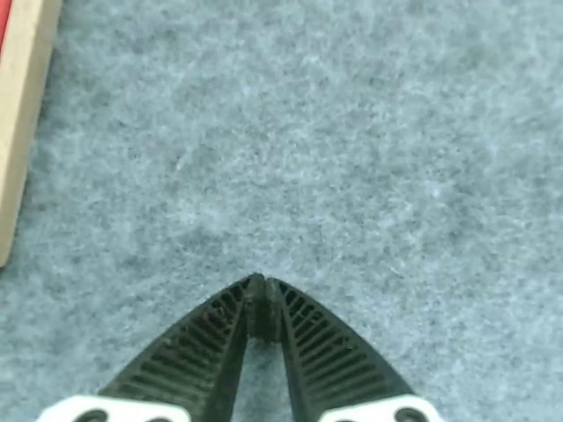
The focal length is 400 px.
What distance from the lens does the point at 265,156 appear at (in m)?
0.12

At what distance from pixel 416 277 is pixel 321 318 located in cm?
3.7

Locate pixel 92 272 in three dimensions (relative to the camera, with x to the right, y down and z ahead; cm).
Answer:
(-6.2, 1.9, 12.4)

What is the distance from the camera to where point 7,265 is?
0.409 ft

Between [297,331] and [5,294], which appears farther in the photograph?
[5,294]

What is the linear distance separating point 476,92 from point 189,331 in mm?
107

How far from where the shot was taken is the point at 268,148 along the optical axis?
4.88 inches

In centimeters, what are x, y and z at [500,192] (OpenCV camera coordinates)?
(6.3, -0.6, 12.0)

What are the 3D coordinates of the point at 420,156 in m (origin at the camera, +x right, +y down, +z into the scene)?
(0.039, -0.017, 0.121)

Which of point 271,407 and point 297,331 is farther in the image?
point 271,407

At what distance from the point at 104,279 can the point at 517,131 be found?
134 mm

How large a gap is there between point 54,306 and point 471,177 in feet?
0.44

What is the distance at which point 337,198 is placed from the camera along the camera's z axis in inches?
4.82

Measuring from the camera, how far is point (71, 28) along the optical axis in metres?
0.13

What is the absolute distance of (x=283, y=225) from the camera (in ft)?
0.40

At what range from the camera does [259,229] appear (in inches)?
4.83

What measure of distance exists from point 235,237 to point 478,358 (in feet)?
0.27

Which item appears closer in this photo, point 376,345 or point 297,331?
point 297,331

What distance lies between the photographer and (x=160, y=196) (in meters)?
0.12

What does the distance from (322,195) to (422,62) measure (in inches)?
2.03

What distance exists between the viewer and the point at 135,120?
4.95 inches
